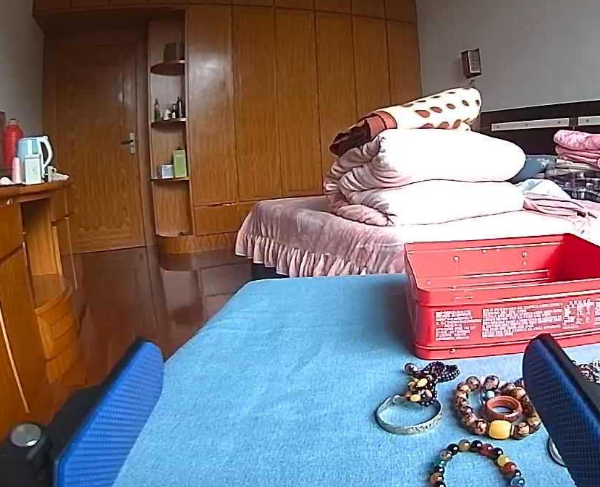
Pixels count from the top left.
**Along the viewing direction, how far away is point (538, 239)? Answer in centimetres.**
Depth: 56.4 centimetres.

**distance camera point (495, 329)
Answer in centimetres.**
That's 37.5 centimetres.

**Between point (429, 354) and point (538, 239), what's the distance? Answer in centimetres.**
Approximately 29.6 centimetres.

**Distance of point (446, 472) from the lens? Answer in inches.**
It's about 9.3 inches away.

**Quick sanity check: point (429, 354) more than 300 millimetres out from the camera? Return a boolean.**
True

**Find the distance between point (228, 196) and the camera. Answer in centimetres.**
365.2 centimetres or so.

